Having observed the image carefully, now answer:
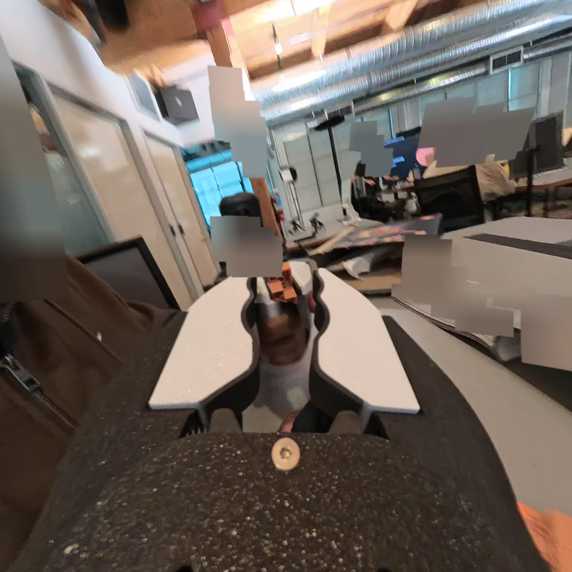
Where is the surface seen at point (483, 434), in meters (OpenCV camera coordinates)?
(0.048, 0.036, 0.058)

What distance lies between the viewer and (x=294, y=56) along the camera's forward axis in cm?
418.9

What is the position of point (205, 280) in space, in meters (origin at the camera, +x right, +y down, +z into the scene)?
(-1.282, -0.092, 3.816)

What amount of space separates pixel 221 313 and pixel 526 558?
0.092 m

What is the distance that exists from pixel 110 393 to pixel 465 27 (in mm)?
5931

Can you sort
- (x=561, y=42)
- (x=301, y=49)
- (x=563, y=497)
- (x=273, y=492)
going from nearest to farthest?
(x=273, y=492)
(x=563, y=497)
(x=301, y=49)
(x=561, y=42)

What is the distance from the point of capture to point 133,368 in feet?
0.232

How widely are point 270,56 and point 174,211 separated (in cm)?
316.6

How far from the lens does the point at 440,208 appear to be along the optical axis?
6.589ft

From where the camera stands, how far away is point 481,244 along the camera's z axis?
553mm

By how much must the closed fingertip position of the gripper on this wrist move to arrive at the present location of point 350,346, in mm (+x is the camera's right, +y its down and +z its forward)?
(22, 29, -64)

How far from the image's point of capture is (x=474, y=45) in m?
4.044

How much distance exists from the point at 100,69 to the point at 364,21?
387.2cm

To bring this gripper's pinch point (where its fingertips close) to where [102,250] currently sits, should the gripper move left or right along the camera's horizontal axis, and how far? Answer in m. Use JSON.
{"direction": "left", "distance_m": 0.466}

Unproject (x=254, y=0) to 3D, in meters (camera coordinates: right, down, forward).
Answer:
(-0.299, -2.745, 2.307)

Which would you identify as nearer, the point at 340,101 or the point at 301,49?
the point at 301,49

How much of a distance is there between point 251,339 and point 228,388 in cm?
1.9

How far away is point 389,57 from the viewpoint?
12.601 ft

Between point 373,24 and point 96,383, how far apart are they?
5856 millimetres

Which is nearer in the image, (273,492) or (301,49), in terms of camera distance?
(273,492)

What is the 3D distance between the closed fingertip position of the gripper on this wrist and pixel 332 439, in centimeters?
10.2

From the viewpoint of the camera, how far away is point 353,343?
0.082 meters

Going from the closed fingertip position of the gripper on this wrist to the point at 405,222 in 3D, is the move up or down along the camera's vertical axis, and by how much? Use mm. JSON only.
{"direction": "up", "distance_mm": 163}

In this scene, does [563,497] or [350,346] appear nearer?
[350,346]

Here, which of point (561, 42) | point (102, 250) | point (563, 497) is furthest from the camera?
point (561, 42)

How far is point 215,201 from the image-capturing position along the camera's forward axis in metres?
4.742

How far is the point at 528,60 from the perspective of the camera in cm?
495.0
